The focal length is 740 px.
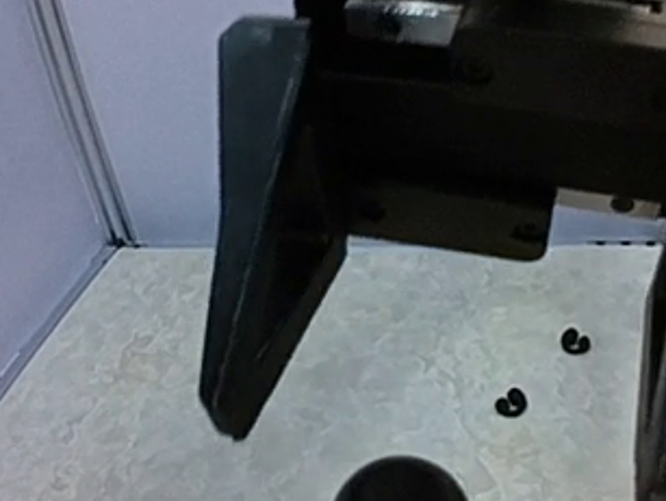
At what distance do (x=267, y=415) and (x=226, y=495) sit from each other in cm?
9.5

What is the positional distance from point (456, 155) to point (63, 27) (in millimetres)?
838

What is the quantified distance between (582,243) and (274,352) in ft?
2.312

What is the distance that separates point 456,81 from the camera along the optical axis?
0.151m

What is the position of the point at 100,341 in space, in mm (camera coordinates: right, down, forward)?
(-261, 101, 799)

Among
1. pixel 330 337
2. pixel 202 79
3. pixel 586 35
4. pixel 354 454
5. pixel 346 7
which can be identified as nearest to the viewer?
pixel 586 35

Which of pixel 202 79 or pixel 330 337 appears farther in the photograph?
pixel 202 79

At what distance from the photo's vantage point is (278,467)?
60.1 centimetres

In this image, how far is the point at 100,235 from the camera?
1.004m

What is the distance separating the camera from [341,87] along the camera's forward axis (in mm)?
170

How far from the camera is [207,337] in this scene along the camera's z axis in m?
0.128

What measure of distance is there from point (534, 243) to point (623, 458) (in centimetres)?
43.5

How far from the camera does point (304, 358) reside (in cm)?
71.2

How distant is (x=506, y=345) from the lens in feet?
2.218

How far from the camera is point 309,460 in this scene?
600mm

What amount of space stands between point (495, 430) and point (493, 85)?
490 millimetres

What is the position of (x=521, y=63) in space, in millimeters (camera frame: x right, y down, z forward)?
(37, -38, 142)

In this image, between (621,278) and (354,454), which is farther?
(621,278)

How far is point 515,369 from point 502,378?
16 millimetres

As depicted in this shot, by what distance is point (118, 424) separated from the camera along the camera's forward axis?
2.223 feet

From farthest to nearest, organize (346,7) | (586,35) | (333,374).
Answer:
(333,374) > (346,7) > (586,35)

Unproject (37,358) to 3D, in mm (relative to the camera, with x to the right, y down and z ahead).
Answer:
(-337, 121, 791)

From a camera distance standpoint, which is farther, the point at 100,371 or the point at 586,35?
the point at 100,371
